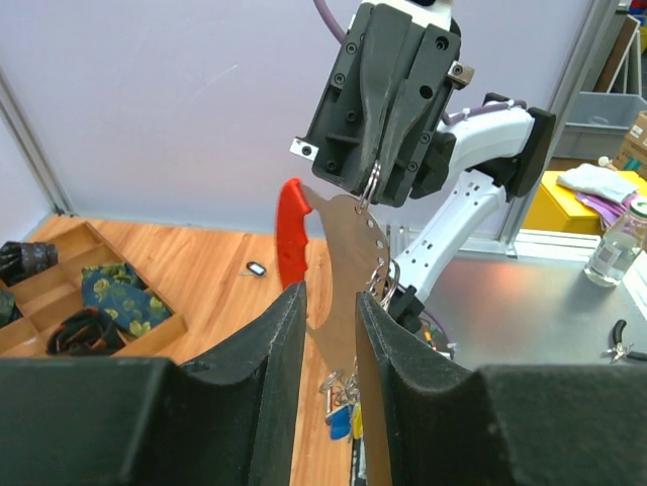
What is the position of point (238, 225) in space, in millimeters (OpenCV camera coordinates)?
(-213, -49, 919)

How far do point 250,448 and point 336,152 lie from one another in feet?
0.623

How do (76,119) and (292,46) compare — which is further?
(76,119)

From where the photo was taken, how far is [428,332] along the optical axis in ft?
2.176

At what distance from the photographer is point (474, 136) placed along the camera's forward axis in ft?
1.418

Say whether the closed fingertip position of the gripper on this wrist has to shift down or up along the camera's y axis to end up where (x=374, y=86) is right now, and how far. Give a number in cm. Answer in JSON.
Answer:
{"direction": "up", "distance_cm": 9.9}

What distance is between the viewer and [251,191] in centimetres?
85.5

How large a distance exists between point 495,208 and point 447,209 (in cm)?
6.6

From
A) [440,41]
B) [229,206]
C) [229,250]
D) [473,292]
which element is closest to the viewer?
[440,41]

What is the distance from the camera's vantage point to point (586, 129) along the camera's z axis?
1.793m

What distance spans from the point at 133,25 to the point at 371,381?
777mm

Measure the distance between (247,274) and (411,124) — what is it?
61.2cm

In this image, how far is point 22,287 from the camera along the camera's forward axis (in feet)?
2.191

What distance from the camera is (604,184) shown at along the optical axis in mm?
1150

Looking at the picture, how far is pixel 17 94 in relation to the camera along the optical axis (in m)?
0.760

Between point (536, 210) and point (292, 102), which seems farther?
point (536, 210)

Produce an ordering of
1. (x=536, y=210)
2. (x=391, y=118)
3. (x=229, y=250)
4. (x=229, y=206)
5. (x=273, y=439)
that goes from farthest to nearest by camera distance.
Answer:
(x=536, y=210) > (x=229, y=206) > (x=229, y=250) > (x=391, y=118) > (x=273, y=439)

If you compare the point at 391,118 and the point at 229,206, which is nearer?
the point at 391,118

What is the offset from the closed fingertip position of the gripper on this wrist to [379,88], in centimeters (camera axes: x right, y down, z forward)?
(2.6, -9.8, 5.0)

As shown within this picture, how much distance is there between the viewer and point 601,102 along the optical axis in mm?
1974

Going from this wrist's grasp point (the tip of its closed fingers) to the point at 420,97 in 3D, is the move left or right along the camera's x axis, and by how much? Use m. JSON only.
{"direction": "right", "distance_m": 0.048}

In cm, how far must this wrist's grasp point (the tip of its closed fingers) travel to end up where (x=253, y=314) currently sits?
56.8

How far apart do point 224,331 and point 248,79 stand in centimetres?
44.2

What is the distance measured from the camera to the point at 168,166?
0.833 m

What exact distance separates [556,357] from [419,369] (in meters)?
0.685

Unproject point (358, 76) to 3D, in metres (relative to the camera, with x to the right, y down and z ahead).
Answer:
(0.016, -0.097, 0.225)

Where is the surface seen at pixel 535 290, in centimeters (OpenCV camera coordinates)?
(39.5, 8.3, 75.3)
